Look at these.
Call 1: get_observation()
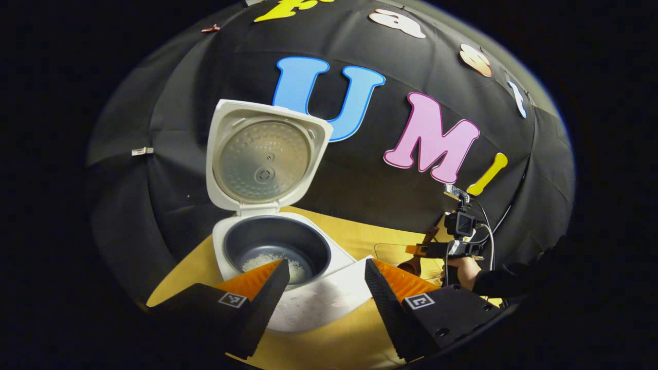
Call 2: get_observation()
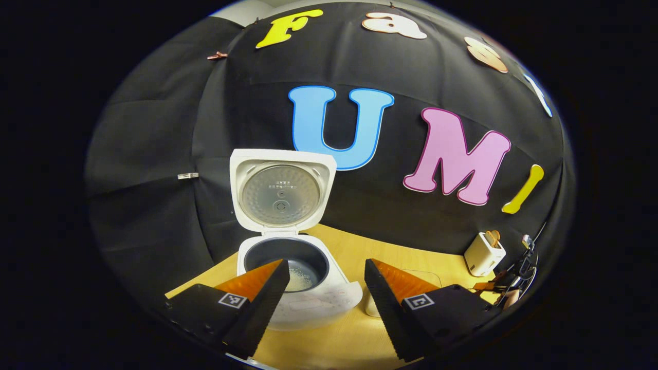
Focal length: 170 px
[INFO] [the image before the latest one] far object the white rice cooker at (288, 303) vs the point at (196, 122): point at (196, 122)
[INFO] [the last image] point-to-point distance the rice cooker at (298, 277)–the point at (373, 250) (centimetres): 36.6
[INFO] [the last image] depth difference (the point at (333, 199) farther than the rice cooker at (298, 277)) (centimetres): 22.9
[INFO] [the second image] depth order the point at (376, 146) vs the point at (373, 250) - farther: point at (373, 250)
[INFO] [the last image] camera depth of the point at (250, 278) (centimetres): 9.8
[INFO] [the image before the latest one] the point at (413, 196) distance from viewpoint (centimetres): 60.6
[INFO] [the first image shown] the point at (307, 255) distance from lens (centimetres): 36.4
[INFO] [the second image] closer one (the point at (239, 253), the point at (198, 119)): point at (239, 253)
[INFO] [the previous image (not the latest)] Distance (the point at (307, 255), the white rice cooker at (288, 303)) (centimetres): 22.6
